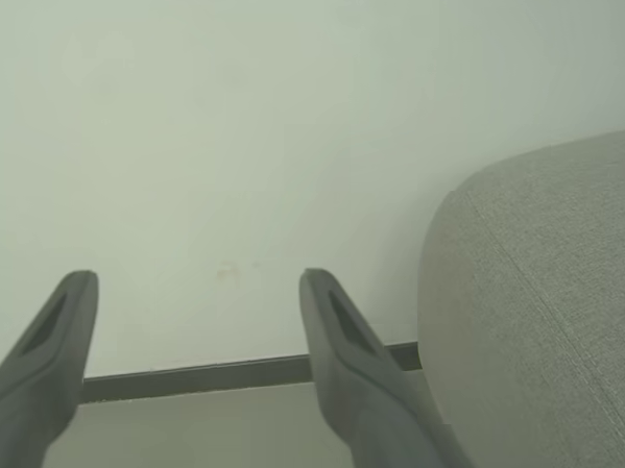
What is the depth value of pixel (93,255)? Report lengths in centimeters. 61.9 centimeters.
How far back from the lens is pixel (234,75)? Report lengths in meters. 0.528 meters.
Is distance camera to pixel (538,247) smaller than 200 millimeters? Nope.
